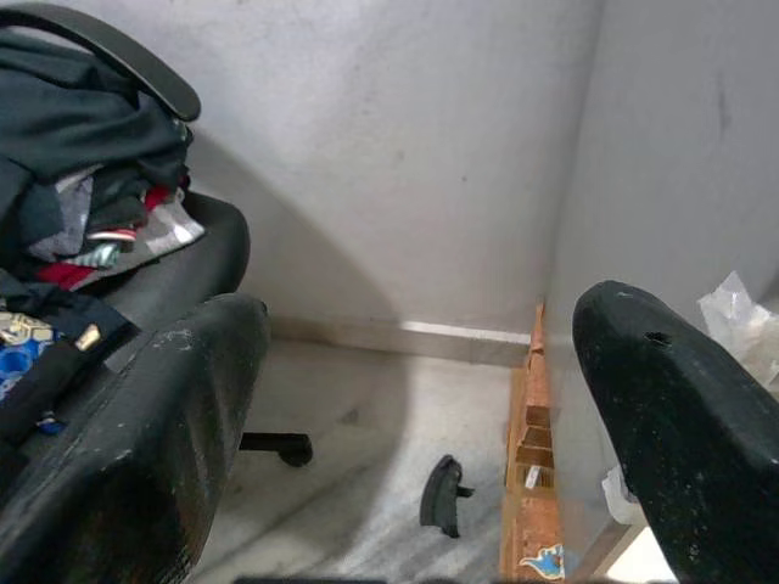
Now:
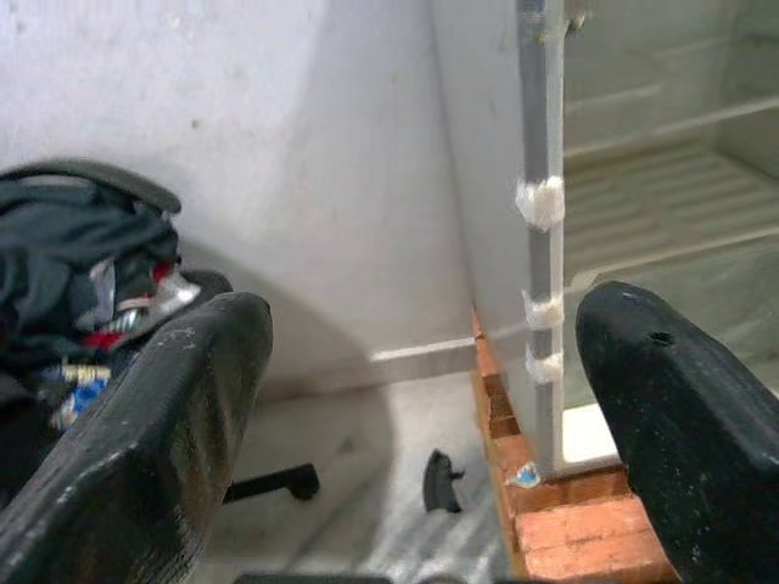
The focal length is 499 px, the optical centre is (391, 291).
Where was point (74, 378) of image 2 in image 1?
[3, 335]
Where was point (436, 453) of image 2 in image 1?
[448, 457]
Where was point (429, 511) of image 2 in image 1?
[422, 525]
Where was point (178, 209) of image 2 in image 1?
[195, 114]
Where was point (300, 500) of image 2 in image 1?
[286, 464]
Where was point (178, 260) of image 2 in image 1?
[183, 184]
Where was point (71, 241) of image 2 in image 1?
[37, 137]
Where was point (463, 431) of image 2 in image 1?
[485, 440]
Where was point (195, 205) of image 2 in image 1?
[227, 104]
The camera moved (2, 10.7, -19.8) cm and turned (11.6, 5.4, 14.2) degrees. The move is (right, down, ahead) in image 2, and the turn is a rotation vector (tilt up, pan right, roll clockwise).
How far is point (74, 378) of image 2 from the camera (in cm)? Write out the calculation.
Same point in image 1: (3, 335)
Lens distortion: small
Corrected for the turn = (3, 335) rotated by (-11.6, -5.4, -14.2) degrees = (-67, 565)
Parallax in y = 565 - 378 = 187 px
Pixels from centre = 565 - 291 = 274 px
Depth = (focal length * move down - pixels from centre * move ahead) / parallax = (499 * 10.7 - 274 * (-19.8)) / 187 = (5339.3 - (-5425.2)) / 187 = 10764.5 / 187 = 57.6 cm
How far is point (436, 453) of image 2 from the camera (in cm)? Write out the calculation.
Same point in image 1: (448, 457)
Lens distortion: small
Corrected for the turn = (448, 457) rotated by (-11.6, -5.4, -14.2) degrees = (459, 560)
Parallax in y = 560 - 453 = 107 px
Pixels from centre = 560 - 291 = 269 px
Depth = (focal length * move down - pixels from centre * move ahead) / parallax = (499 * 10.7 - 269 * (-19.8)) / 107 = (5339.3 - (-5326.2)) / 107 = 10665.5 / 107 = 99.7 cm
